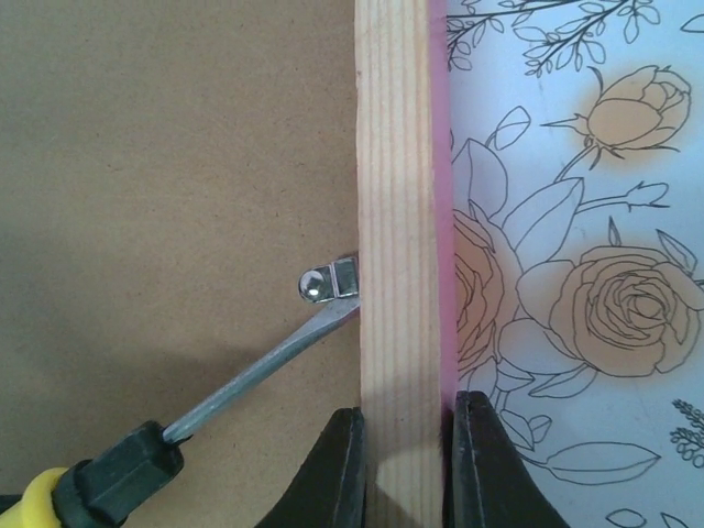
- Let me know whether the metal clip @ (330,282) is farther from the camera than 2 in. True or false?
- true
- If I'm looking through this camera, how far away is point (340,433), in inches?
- It's about 3.1 in away.
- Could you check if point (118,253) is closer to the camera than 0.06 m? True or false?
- false
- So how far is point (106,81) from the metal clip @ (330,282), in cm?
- About 9.4 cm, straight-line.
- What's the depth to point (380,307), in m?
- 0.089 m.
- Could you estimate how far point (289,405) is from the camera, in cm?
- Maybe 10.9 cm.
